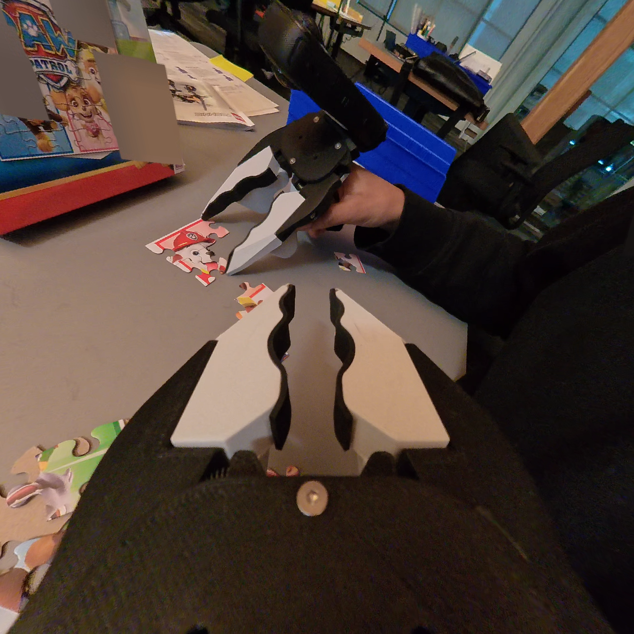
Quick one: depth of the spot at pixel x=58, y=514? approx. 13.3 cm
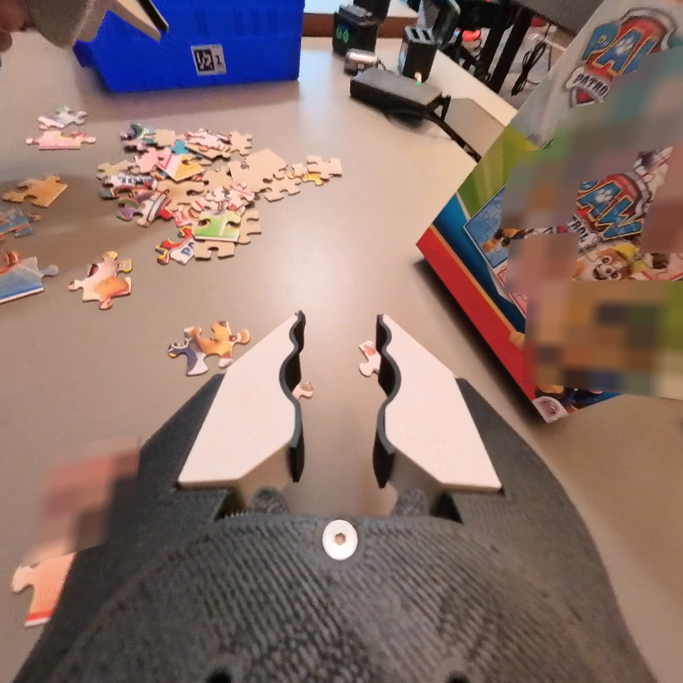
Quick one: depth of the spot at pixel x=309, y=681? approx. 3.7 cm
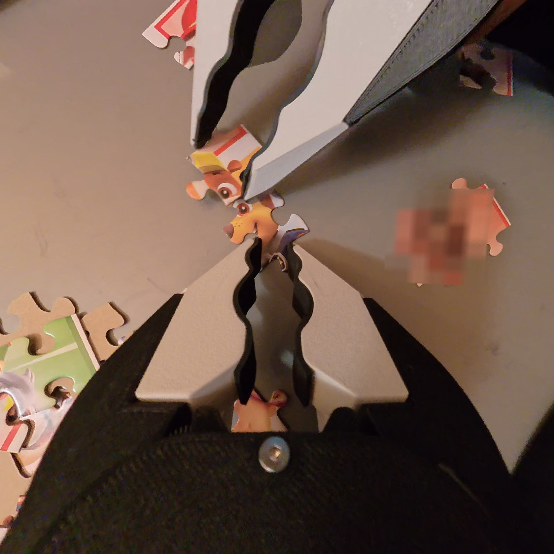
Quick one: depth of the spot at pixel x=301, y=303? approx. 10.8 cm
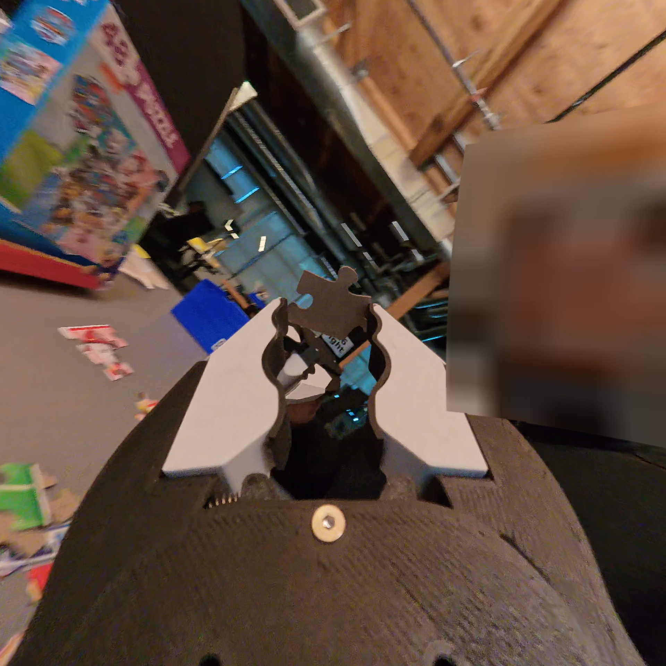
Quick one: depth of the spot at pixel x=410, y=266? approx. 349.1 cm
